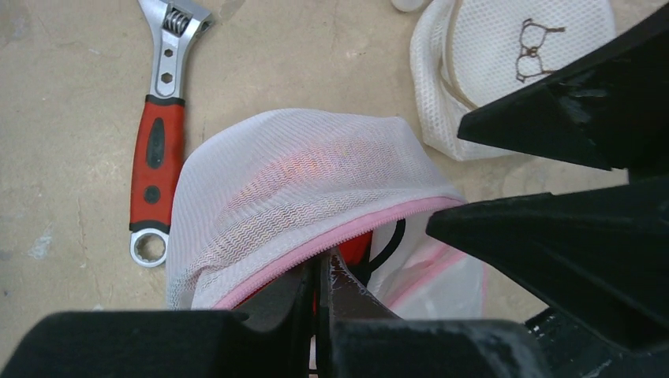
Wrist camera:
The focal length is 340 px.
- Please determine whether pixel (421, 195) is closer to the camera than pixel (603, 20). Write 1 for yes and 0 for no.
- 1
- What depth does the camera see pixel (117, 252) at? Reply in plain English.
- Seen from the camera, pixel (117, 252) lies at a depth of 26.8 centimetres.
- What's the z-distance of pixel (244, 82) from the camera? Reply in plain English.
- The distance between the lens and pixel (244, 82) is 29.1 centimetres.
